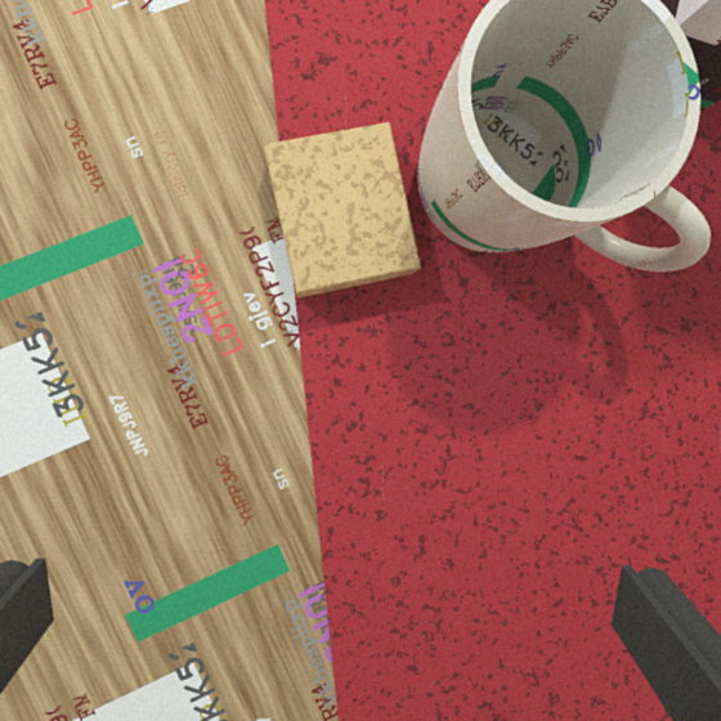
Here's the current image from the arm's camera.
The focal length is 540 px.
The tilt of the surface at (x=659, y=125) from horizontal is 90 deg.
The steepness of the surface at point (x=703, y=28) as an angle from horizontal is 90 deg.
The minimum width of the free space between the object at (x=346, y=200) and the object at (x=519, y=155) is 0.9 cm.
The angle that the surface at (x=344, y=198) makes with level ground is 0 deg.
